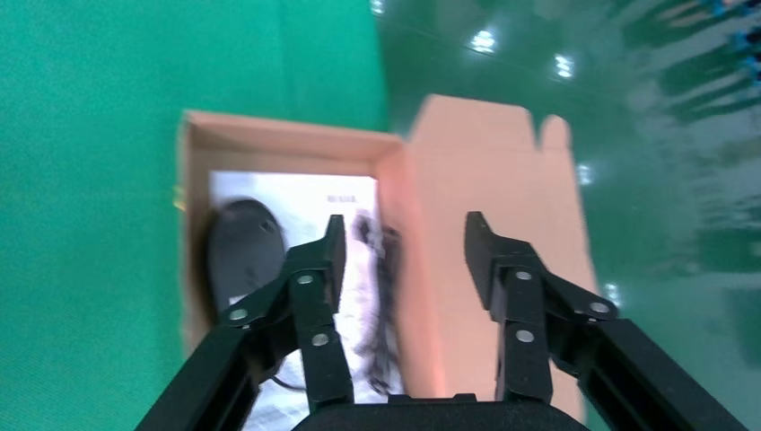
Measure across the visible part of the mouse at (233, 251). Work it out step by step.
Physical span ≈ 5.9 cm
Endpoints: (205, 269), (279, 223)
Apparent span = √((279 - 205)² + (269 - 223)²) = 87 px
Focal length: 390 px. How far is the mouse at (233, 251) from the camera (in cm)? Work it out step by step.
Depth = focal length · physical span / apparent span = 390 · 5.9 / 87 = 26.4 cm
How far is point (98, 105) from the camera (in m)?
0.26
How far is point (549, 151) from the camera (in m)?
0.56
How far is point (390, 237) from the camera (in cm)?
35.1
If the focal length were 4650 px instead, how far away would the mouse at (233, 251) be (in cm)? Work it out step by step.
Depth = focal length · physical span / apparent span = 4650 · 5.9 / 87 = 315.3 cm
